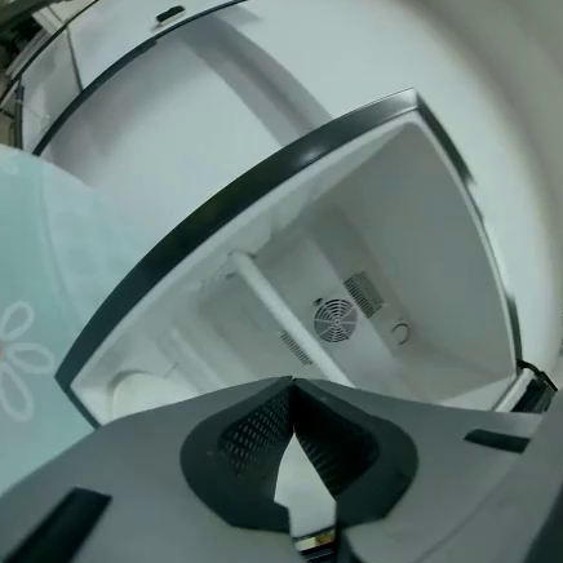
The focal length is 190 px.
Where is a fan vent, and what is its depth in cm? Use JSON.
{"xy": [335, 319], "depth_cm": 33.3}
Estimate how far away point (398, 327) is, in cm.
35.2
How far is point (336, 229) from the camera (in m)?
0.318
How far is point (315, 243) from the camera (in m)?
0.319
